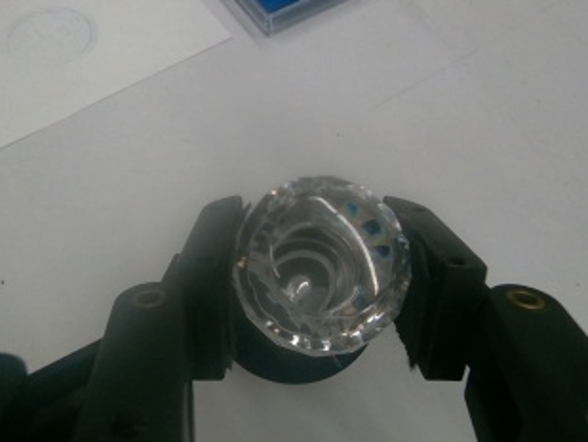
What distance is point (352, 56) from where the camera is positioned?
21.7cm

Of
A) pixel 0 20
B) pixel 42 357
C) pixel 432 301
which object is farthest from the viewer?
pixel 0 20

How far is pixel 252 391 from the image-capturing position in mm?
153

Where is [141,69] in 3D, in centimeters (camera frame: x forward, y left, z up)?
(20.0, 7.5, 7.4)

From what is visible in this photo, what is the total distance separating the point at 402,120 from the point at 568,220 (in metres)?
0.09

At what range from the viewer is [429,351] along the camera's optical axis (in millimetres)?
83

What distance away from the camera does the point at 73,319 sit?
154 millimetres

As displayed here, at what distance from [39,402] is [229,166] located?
0.444ft

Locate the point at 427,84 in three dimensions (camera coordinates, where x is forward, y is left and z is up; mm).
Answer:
(215, -68, 70)

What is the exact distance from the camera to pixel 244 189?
0.18 metres

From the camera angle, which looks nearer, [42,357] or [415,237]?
[415,237]

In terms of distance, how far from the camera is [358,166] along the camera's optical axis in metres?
0.19

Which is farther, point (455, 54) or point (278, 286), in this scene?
point (455, 54)

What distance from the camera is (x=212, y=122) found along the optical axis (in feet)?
0.63

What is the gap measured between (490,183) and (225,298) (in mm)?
161

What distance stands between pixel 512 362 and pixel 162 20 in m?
0.22

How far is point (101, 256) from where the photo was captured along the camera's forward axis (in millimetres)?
165

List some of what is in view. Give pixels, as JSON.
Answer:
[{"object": "clear faceted stamp", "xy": [320, 267]}]
